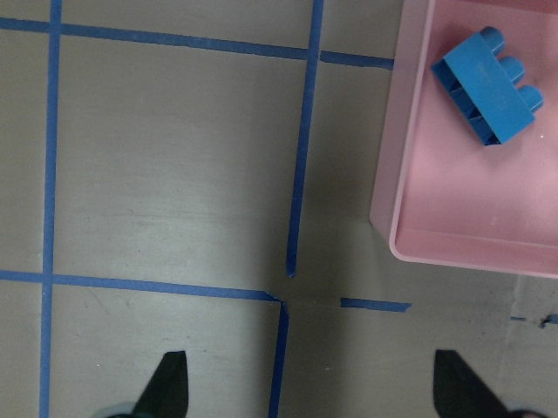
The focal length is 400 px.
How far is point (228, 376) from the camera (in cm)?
42.5
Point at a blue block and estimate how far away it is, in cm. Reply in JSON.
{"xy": [499, 109], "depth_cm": 35.6}
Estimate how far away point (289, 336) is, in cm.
42.1
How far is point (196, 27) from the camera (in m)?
0.38
